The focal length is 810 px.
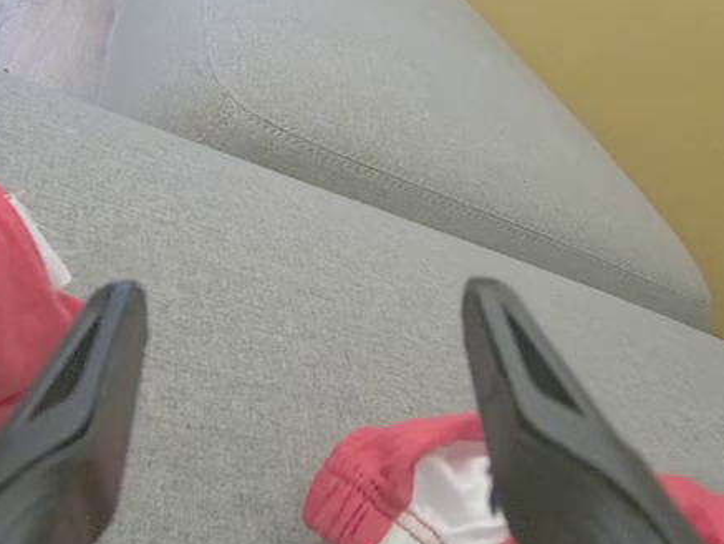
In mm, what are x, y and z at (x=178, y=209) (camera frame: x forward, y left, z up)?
(317, 73, 25)

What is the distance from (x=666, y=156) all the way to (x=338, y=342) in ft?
2.58

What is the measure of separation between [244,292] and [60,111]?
138 millimetres

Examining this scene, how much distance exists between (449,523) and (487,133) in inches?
22.27

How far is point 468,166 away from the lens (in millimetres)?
663

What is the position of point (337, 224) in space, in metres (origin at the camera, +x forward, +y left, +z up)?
(0.388, 0.012, 0.023)

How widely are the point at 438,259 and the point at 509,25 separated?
1087 mm

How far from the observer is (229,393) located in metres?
0.24

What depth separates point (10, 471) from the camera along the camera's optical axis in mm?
72

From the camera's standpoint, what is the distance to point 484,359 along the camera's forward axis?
0.10 metres

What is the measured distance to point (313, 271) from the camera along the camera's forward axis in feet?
1.08

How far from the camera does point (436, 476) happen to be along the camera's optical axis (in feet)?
0.65

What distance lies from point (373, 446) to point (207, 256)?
0.12 m

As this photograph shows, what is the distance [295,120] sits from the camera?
587mm

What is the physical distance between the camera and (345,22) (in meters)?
0.76

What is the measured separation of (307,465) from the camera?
0.767ft

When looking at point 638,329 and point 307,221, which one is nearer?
point 307,221

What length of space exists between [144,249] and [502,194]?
17.22 inches

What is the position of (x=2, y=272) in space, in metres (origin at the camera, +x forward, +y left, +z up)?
(0.162, 0.074, 0.000)
